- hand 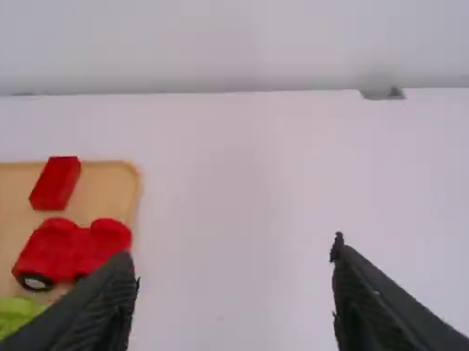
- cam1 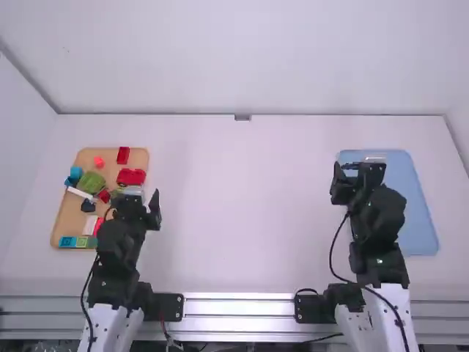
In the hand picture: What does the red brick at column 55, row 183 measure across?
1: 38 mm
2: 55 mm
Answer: 1
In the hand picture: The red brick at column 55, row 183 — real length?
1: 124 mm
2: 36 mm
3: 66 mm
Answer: 3
